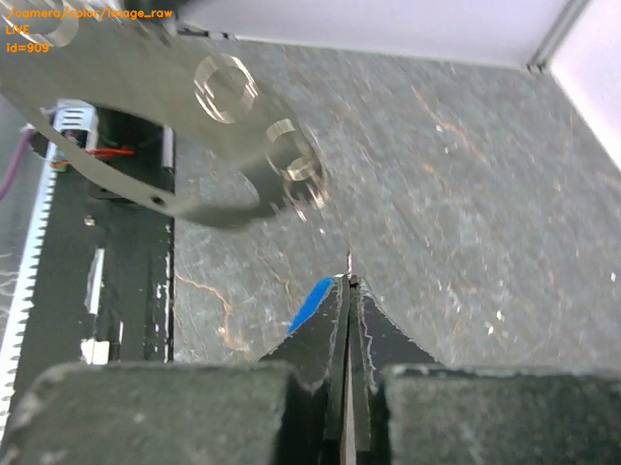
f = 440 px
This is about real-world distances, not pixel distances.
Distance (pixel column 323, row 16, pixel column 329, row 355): 0.809 m
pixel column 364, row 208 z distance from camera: 0.544 m
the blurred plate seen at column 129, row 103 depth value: 0.193 m
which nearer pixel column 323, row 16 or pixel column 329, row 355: Pixel column 329, row 355
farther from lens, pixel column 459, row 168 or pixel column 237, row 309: Pixel column 459, row 168
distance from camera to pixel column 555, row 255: 0.554 m
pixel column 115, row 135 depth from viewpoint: 0.509 m
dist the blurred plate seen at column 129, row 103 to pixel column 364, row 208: 0.380 m
